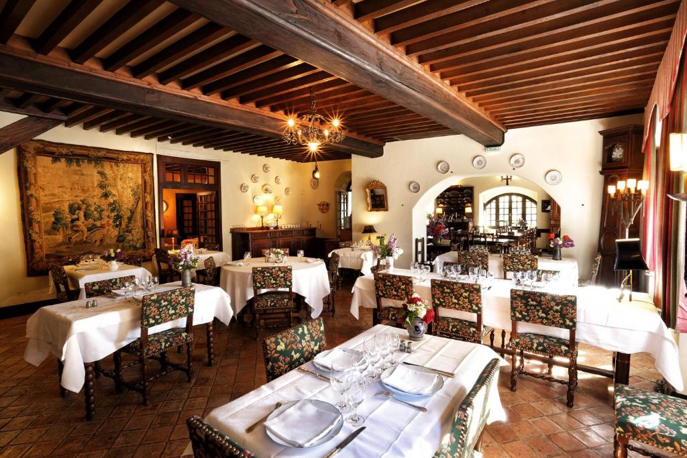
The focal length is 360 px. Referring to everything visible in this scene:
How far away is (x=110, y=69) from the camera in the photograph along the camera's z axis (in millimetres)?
3697

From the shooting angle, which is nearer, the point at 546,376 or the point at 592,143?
the point at 546,376

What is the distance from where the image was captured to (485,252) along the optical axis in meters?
5.71

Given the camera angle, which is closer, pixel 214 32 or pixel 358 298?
pixel 214 32

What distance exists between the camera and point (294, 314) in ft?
19.4

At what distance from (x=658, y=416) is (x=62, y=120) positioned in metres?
7.69

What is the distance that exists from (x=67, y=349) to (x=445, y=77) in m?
4.52

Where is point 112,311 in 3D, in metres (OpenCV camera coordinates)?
(-2.01, 0.72, 3.11)

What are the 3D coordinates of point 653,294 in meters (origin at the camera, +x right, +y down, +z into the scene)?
(3.39, 0.71, 3.91)

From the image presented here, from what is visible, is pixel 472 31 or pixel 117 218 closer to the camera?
pixel 472 31

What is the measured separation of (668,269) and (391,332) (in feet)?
9.03

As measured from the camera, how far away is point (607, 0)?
2537 millimetres

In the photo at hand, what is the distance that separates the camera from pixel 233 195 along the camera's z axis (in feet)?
31.0

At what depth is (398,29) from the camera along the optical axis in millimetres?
3086

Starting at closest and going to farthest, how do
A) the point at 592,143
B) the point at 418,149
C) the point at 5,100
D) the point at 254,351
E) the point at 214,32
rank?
the point at 214,32, the point at 254,351, the point at 5,100, the point at 592,143, the point at 418,149

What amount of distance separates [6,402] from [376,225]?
6900mm

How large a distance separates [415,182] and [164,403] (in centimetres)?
639

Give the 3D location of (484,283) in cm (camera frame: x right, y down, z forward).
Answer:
(152, 60, 388)

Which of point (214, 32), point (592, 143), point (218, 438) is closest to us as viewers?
point (218, 438)

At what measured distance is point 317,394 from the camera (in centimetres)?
175

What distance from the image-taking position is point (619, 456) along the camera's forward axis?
2139mm

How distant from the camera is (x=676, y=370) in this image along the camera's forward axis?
2.66m

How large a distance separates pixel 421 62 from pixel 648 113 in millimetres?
3524
